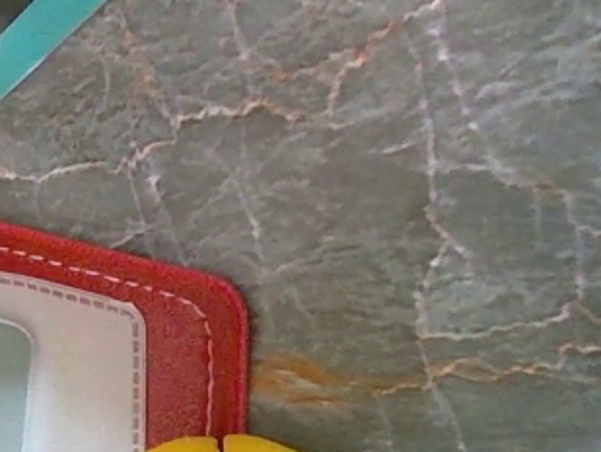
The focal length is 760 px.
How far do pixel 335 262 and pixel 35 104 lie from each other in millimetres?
44

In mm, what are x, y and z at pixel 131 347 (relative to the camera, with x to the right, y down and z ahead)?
(-21, 15, 93)

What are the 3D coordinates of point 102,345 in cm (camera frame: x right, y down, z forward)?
(-2.5, 1.5, 9.4)

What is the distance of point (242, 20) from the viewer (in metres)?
0.080

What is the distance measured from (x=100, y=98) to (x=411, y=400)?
0.050 m

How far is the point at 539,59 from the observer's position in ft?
0.231

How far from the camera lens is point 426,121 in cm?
7.6

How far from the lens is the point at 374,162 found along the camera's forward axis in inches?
3.10

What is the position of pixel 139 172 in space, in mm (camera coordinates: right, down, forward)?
(-20, -6, 91)

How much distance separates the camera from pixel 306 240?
0.084 m

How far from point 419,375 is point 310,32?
0.124 feet

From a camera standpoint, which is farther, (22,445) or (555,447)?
(22,445)

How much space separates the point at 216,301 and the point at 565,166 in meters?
0.040

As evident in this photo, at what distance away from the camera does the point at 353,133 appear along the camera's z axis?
0.079m

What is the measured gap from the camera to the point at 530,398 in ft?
0.259

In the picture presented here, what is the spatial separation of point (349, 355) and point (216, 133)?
0.029 metres

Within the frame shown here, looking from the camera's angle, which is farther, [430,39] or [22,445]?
[22,445]

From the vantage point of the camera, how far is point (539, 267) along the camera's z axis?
75mm

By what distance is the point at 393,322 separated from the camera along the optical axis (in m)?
0.083
